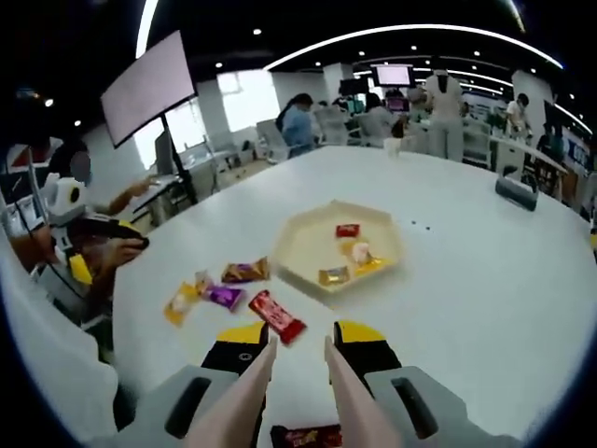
1. So how far away from us is point (205, 302) in this picture? (in cm)
27.6 cm.
2. Okay, point (344, 175) versus point (162, 306): which one's closer to the camera?
Point (162, 306).
3. Is point (294, 320) at a shallower depth than point (341, 215)?
Yes.
4. What's the depth to point (256, 82)? (in cm)
412.1 cm.
